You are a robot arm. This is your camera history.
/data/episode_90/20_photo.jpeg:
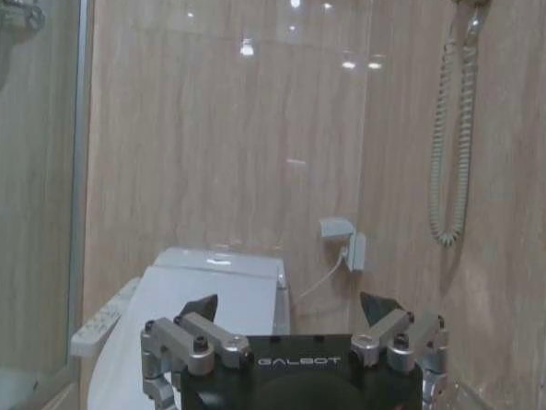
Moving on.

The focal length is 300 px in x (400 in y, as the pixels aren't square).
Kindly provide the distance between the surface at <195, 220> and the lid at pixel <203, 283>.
0.386 m
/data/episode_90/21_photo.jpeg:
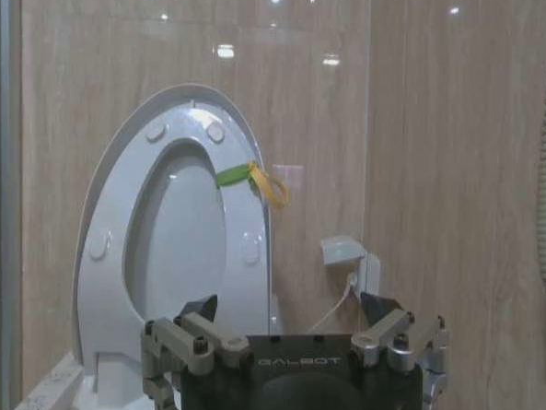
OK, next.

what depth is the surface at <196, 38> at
0.909 m
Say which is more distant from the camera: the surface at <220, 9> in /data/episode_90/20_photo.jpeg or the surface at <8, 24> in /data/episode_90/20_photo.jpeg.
The surface at <220, 9> in /data/episode_90/20_photo.jpeg
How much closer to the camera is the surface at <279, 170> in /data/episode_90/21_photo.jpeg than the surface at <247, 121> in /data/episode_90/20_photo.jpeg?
0.234 m
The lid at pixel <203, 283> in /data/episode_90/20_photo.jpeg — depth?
0.782 m
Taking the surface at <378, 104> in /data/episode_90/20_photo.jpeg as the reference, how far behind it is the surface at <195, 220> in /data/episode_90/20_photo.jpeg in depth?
0.179 m
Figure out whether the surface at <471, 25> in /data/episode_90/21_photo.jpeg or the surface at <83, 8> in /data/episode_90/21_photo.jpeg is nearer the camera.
The surface at <471, 25> in /data/episode_90/21_photo.jpeg
